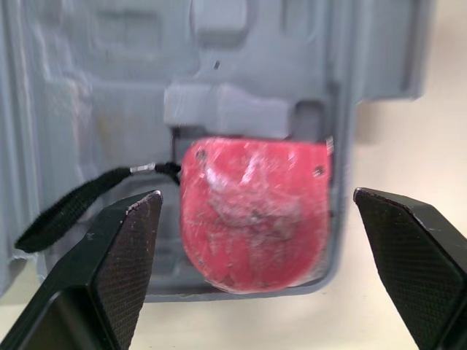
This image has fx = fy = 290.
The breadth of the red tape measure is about 5.7 cm.
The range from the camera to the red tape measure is 10.9 cm.
